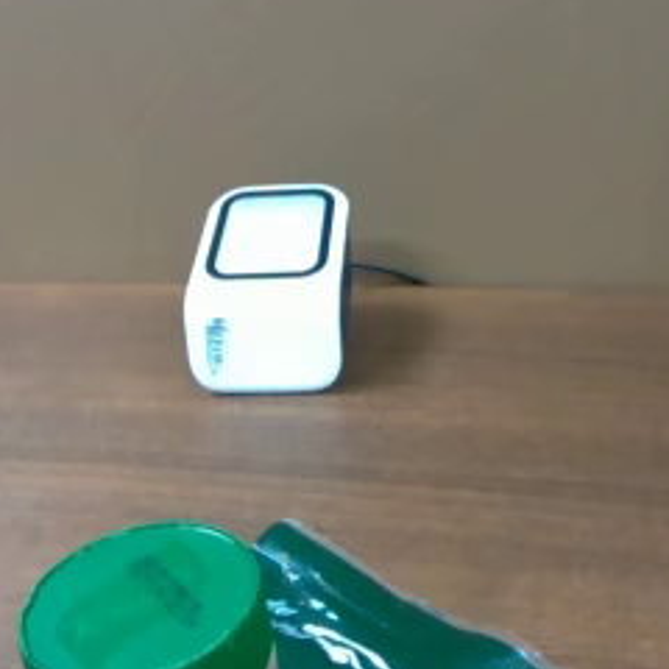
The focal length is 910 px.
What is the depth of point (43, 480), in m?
0.457
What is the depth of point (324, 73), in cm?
59.7
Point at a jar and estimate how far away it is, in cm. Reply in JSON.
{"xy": [146, 628], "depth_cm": 23.2}
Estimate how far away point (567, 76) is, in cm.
56.8
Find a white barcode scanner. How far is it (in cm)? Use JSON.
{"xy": [268, 266], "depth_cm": 52.4}
